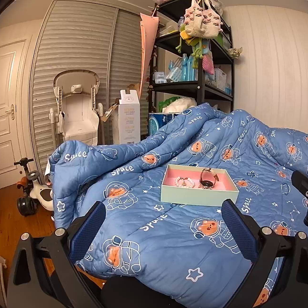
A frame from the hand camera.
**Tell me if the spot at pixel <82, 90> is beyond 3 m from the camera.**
no

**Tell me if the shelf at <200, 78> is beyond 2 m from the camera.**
no

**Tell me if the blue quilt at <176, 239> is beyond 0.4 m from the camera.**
no

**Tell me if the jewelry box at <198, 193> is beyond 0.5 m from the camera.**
no

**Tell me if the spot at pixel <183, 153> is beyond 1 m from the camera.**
no

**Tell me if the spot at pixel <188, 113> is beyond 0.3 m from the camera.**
yes

